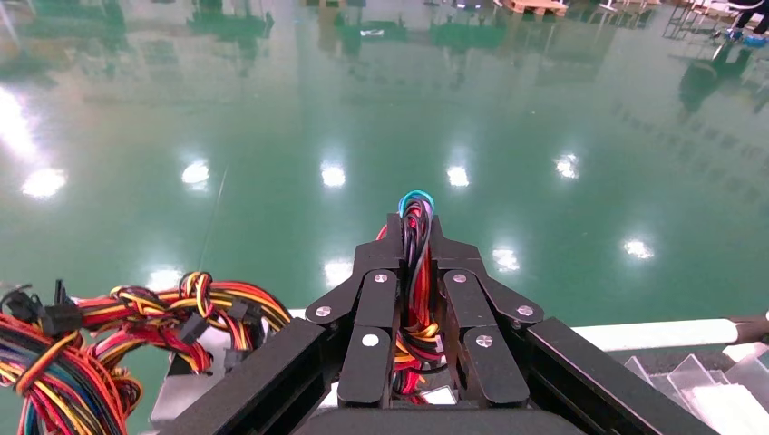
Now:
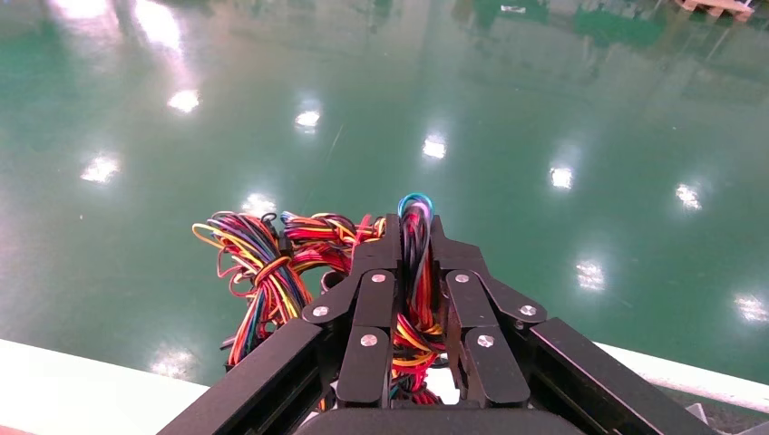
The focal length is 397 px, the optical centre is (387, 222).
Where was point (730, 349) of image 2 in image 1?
[626, 292]
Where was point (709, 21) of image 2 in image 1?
[538, 19]
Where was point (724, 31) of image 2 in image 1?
[551, 26]
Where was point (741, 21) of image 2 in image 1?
[560, 16]
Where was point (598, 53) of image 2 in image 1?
[459, 60]
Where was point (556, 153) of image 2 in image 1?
[444, 156]
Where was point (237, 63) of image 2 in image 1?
[97, 133]
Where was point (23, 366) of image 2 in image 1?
out of view
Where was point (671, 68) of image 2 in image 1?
[522, 62]
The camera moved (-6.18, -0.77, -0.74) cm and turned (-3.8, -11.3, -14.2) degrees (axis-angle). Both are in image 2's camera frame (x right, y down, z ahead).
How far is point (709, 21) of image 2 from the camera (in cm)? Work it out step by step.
In image 1: (538, 19)
Lens distortion: small
Corrected for the turn = (538, 19) rotated by (3.8, 11.3, 14.2) degrees = (702, 19)
Parallax in x = 702 − 709 = -7 px, too small to triangulate
Estimated depth ≈ 405.1 cm
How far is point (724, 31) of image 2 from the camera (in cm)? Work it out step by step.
In image 1: (551, 26)
Lens distortion: small
Corrected for the turn = (551, 26) rotated by (3.8, 11.3, 14.2) degrees = (716, 30)
Parallax in x = 716 − 724 = -8 px, too small to triangulate
Estimated depth ≈ 389.0 cm
